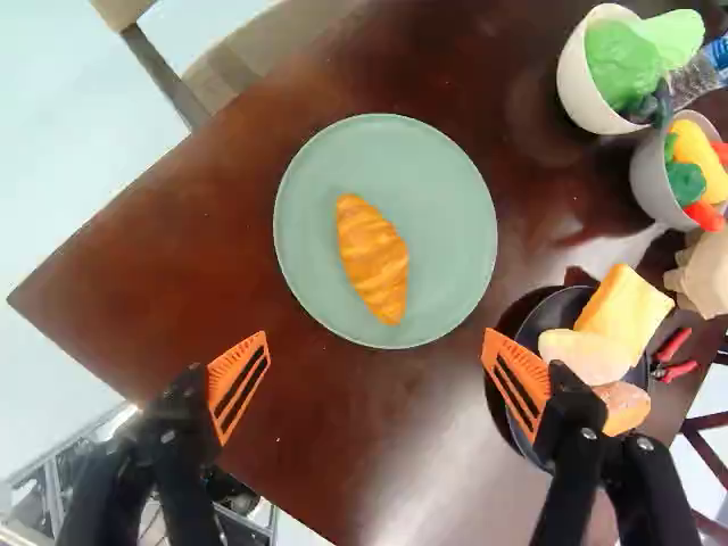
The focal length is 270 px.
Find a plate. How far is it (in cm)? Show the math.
Location: (461, 229)
Edges: (385, 114), (385, 348)
Span in pixels = 348 - 114 = 234 px
Actual span ≈ 25.8 cm
Distance from the camera = focal length * actual span / span in pixels = 270 * 25.8 / 234 = 29.8 cm
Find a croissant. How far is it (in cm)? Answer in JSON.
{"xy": [373, 258], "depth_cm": 26.4}
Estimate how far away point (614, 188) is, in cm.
41.0
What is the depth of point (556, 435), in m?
0.11
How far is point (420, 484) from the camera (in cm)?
31.8
